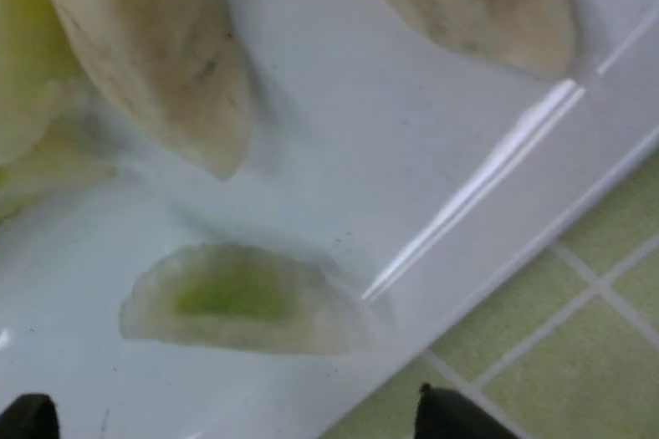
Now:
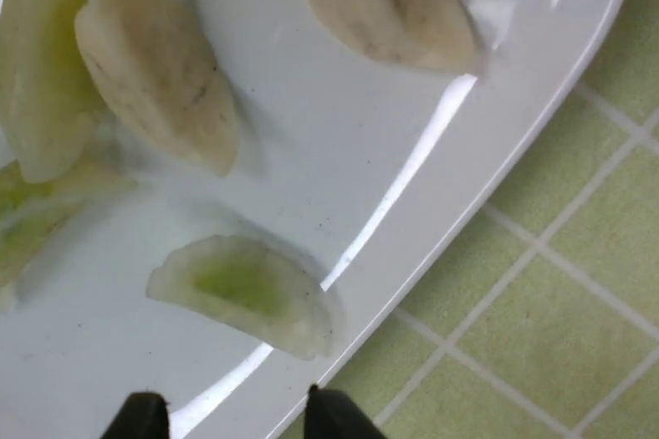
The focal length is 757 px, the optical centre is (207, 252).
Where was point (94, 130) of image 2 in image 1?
[66, 101]
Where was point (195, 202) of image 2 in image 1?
[188, 200]
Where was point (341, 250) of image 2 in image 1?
[363, 274]
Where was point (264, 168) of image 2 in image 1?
[279, 167]
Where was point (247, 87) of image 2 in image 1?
[268, 63]
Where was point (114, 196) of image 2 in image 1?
[88, 185]
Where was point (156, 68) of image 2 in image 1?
[153, 35]
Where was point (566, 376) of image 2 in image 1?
[608, 438]
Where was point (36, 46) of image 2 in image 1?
out of view
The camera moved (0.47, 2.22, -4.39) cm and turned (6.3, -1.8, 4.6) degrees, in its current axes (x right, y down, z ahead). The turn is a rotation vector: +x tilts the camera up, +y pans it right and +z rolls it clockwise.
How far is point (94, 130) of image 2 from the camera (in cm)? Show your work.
Match in image 1: (66, 101)
Lens distortion: small
Without the rotation = (66, 101) rotated by (-6.3, 1.8, -4.6) degrees = (84, 197)
Parallax in y = 197 - 130 = 67 px
Pixels from centre = 197 - 252 = -55 px
Depth = (focal length * move down - pixels from centre * move ahead) / parallax = (757 * 2.22 - (-55) * (-4.39)) / 67 = (1680.54 - 241.45) / 67 = 1439.09 / 67 = 21.5 cm
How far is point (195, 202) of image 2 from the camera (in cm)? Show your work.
Match in image 1: (188, 200)
Lens distortion: small
Without the rotation = (188, 200) rotated by (-6.3, 1.8, -4.6) degrees = (211, 284)
Parallax in y = 284 - 202 = 82 px
Pixels from centre = 284 - 252 = 32 px
Depth = (focal length * move down - pixels from centre * move ahead) / parallax = (757 * 2.22 - 32 * (-4.39)) / 82 = (1680.54 - (-140.48)) / 82 = 1821.02 / 82 = 22.2 cm
